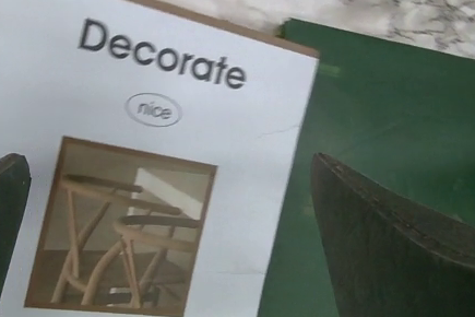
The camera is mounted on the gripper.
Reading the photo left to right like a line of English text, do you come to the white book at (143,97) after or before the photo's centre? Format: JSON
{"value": "before"}

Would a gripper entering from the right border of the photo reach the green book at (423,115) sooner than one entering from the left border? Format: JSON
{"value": "yes"}

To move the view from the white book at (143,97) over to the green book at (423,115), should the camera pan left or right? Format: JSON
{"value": "right"}

